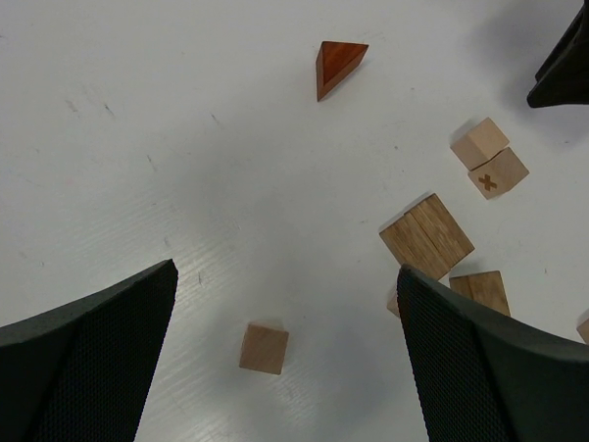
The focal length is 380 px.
From the lens, the point at (91,299) is about 105 mm away.
The point at (437,46) has a depth from the camera of 379 mm.
The distance between the lens and the point at (235,33) is 347 mm.
